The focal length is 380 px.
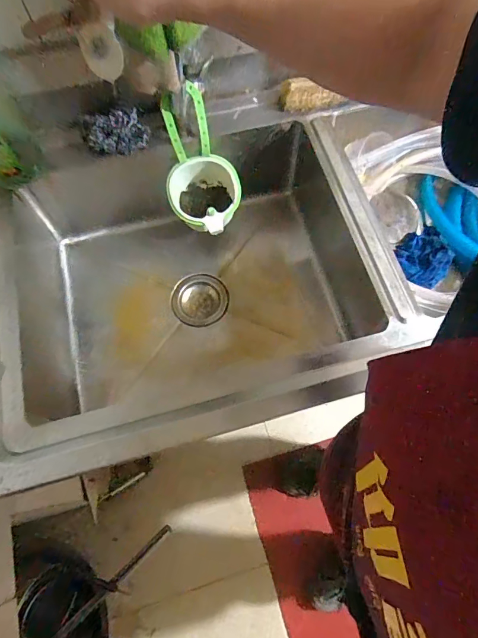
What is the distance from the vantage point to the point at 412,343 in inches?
20.30

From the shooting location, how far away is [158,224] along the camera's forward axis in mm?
817

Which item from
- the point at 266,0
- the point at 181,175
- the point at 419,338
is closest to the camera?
the point at 266,0

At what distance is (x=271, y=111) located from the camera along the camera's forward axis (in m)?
0.67

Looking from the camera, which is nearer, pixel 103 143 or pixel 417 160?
pixel 103 143

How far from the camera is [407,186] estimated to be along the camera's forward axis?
82.1 cm

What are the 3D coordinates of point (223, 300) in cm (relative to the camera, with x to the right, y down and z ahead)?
(-2.8, -3.9, 75.0)

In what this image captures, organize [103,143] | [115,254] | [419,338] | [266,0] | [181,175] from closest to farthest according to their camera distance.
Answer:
[266,0] → [419,338] → [103,143] → [181,175] → [115,254]

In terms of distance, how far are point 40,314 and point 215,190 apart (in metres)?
0.40

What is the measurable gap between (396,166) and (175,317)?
561 millimetres

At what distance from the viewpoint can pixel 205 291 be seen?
0.77 meters

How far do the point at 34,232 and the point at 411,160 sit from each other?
30.37 inches

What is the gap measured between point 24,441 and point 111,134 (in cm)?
47.7

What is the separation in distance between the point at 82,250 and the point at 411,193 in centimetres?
69.7

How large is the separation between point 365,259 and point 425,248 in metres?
0.26

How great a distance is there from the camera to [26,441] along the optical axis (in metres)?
0.49

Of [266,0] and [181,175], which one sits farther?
[181,175]

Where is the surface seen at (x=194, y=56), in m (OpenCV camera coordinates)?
(-0.068, -0.416, 0.609)

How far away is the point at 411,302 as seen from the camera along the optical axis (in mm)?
541

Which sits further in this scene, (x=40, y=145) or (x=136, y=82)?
(x=40, y=145)

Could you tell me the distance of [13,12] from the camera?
1.755 ft

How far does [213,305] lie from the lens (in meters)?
0.77

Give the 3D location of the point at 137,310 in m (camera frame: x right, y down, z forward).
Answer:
(-0.198, -0.018, 0.757)
